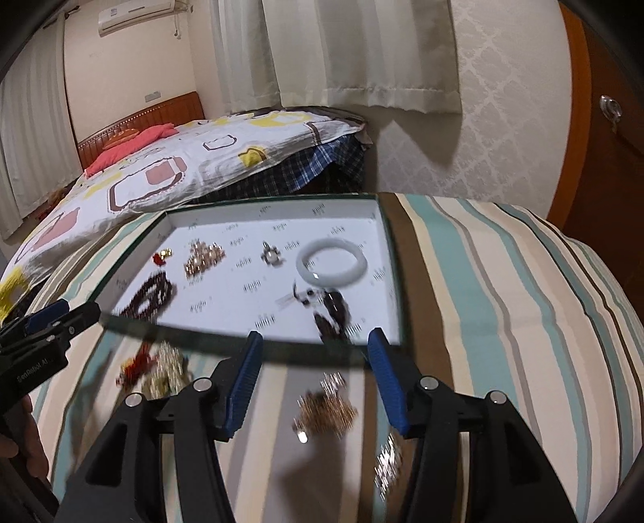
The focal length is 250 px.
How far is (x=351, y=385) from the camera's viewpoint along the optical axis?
159mm

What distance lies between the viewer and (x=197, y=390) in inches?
2.78

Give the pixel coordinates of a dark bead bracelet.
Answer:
(147, 298)

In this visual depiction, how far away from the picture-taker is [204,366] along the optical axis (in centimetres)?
17.8

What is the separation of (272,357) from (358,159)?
92.5cm

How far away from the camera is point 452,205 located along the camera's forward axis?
14.40 inches

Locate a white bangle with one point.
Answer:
(332, 268)

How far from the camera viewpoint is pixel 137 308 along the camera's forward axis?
22.8 cm

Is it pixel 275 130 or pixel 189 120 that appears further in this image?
pixel 189 120

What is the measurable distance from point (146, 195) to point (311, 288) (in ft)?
1.93

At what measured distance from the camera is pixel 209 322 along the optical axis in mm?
211

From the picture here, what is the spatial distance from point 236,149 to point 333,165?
1.050 ft

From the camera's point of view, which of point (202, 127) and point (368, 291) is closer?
point (368, 291)

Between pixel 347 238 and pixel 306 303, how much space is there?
106mm

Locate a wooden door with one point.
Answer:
[604,141]

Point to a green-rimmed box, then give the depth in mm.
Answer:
(393, 282), 193 mm

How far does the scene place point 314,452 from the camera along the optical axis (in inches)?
4.98

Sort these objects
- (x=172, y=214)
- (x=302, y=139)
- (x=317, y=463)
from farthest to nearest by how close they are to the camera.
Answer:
(x=302, y=139), (x=172, y=214), (x=317, y=463)

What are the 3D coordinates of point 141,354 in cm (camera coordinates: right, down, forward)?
(-15.3, 7.0, 17.1)

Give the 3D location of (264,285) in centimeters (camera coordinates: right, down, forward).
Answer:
(-4.8, 0.9, 24.0)

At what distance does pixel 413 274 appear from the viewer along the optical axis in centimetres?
22.9

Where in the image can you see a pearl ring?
[271,256]

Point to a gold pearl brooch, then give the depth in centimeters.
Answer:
(203, 258), 26.8 centimeters
